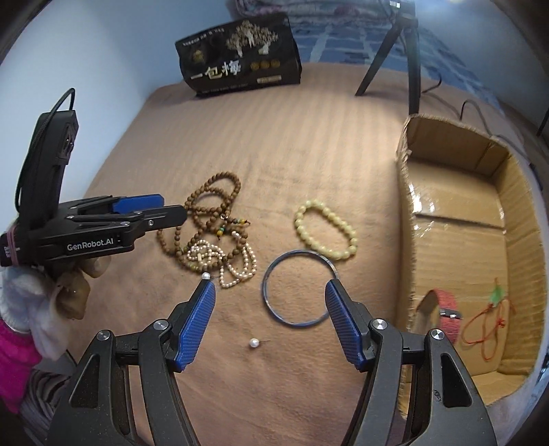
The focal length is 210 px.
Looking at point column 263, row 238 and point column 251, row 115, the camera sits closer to point column 263, row 238.
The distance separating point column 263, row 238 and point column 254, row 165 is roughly 10.2 cm.
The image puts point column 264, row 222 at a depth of 22.1 cm.
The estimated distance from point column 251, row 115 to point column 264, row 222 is 20.2 cm.
